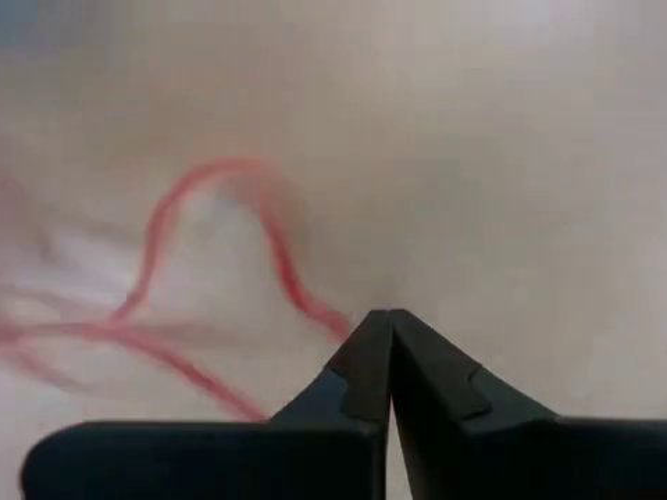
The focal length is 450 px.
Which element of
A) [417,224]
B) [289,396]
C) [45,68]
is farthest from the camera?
[289,396]

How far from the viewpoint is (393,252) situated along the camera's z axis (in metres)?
0.100

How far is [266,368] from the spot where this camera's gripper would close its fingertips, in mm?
34

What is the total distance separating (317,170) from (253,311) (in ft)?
0.123

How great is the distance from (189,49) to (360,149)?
0.112 feet

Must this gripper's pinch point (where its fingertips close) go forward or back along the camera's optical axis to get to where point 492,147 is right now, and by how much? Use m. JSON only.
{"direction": "back", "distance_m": 0.020}

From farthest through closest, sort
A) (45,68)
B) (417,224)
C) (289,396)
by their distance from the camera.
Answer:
(289,396)
(417,224)
(45,68)

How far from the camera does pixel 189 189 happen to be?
3.50 inches

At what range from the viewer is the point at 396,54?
79 millimetres

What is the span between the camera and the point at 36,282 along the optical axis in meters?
0.097

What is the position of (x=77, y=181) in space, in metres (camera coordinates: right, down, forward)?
(-0.048, -0.013, 0.086)

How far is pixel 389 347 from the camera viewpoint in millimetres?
83

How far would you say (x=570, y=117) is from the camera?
0.086 meters

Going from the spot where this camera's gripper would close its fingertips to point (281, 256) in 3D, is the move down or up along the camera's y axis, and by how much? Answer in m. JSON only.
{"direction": "up", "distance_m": 0.019}

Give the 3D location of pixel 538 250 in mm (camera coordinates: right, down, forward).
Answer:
(48, 0, 103)

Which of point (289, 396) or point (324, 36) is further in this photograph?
point (289, 396)

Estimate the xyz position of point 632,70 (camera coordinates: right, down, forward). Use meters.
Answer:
(0.057, -0.034, 0.083)

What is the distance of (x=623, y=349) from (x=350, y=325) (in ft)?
0.259

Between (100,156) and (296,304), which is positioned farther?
(296,304)

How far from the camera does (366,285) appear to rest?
0.341ft

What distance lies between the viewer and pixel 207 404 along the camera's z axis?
4.72 inches

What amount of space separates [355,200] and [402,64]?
0.027m

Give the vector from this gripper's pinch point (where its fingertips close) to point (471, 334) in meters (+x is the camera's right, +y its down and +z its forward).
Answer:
(0.021, 0.002, 0.006)

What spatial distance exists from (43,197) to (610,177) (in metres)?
0.115

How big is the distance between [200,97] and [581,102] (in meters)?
0.072

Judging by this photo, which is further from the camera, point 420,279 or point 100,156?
point 420,279

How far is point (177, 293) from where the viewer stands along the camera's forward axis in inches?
3.98
